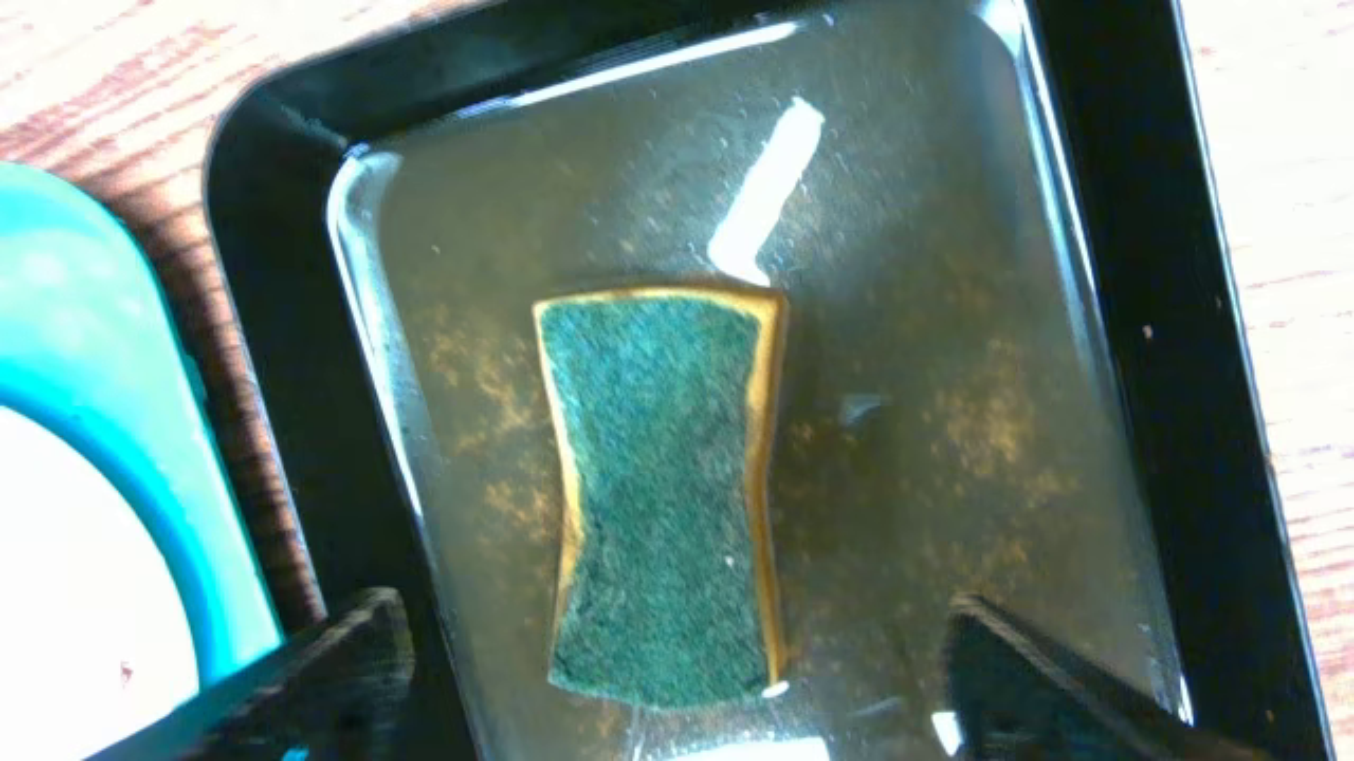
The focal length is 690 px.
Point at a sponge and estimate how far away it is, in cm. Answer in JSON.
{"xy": [661, 356], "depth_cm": 14.8}
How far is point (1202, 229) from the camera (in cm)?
12.3
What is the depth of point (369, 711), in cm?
8.5
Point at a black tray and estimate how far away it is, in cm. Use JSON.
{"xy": [360, 96], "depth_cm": 15.3}
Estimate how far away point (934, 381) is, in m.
0.164
